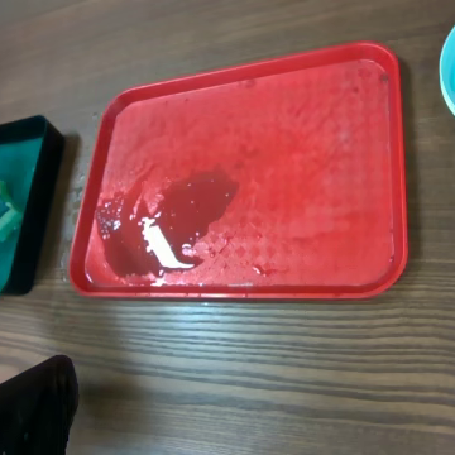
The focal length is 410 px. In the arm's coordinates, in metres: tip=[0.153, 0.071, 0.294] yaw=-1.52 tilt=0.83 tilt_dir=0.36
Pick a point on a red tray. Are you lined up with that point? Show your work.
Red tray: pixel (244, 206)
Spot straight below the gripper: (380, 378)
Error right in the picture: about -0.138 m
Error up in the picture: about 0.183 m
Picture right, in the arm's axes = (cos(yaw), sin(yaw)) = (cos(-1.52), sin(-1.52)) = (0.051, -0.999)
Picture up, in the arm's axes = (-sin(yaw), cos(yaw)) = (0.999, 0.051)
Move = error right * picture right + error up * picture up = -0.138 * (0.051, -0.999) + 0.183 * (0.999, 0.051) = (0.176, 0.147) m
Target = tip + move = (0.153, 0.071) + (0.176, 0.147) = (0.329, 0.218) m
Distance to move = sqrt(0.176^2 + 0.147^2) = 0.229 m
Lined up (within 0.02 m)? 0.229 >= 0.02, so no
